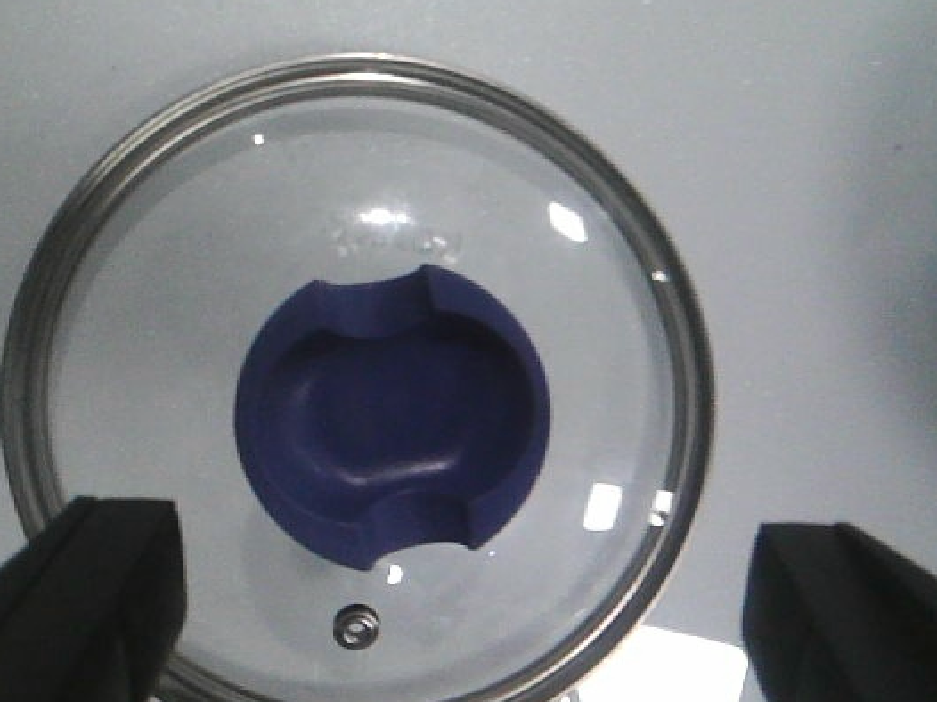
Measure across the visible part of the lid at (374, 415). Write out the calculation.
Physical span ≈ 17.9 cm
Endpoints: (143, 125), (582, 676)
Apparent span = √((582 − 143)² + (676 − 125)²) = 705 px
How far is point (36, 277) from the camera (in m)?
0.213
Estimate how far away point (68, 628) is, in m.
0.078
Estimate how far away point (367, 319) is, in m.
0.176
